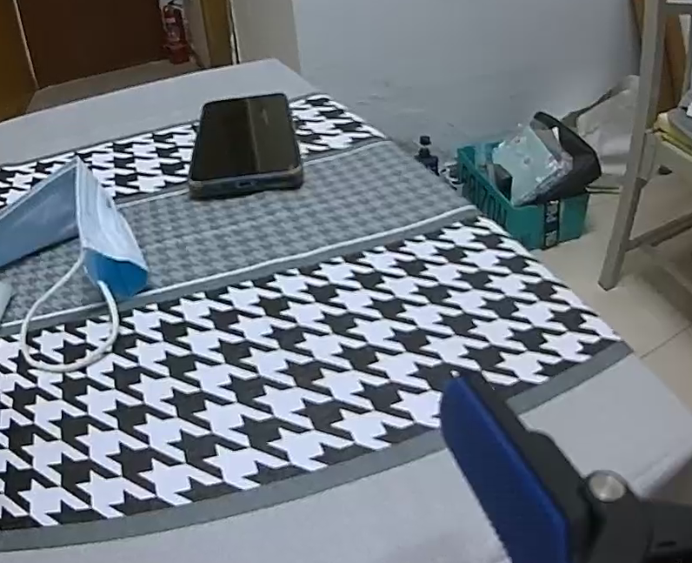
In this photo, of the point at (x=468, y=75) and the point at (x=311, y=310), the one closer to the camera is the point at (x=311, y=310).
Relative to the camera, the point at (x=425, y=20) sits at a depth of 1418mm.
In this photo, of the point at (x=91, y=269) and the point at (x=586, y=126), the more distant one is the point at (x=586, y=126).
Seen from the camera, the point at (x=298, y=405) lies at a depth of 208mm.
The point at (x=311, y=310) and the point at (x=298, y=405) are 57mm apart.
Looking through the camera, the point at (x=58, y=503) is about 164mm away.
